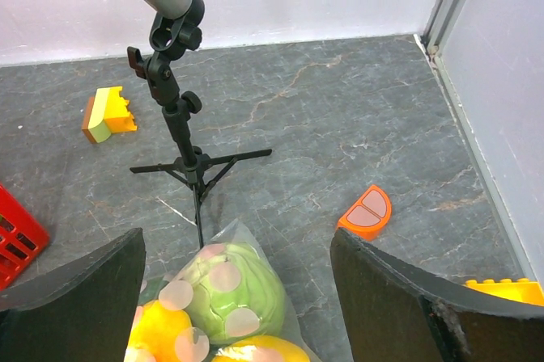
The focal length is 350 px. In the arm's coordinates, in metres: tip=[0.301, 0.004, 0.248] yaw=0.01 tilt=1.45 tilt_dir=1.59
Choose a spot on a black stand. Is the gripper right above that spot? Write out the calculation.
Black stand: pixel (175, 34)
Spot straight below the gripper: (256, 314)
Error right in the image ≈ -0.049 m
Error up in the image ≈ 0.175 m
Image right, in the arm's axes = (cos(yaw), sin(yaw)) = (cos(0.01), sin(0.01)) = (1.000, 0.010)
Image up, in the arm's axes = (-sin(yaw), cos(yaw)) = (-0.010, 1.000)
Move = error right · image right + error up · image up = -0.049 · (1.000, 0.010) + 0.175 · (-0.010, 1.000) = (-0.051, 0.175) m
Target = tip + move = (0.301, 0.004) + (-0.051, 0.175) = (0.250, 0.179) m
Distance to move = √((-0.051)² + 0.175²) = 0.182 m
Lined up (within 0.02 m)? 0.182 ≥ 0.02, so no
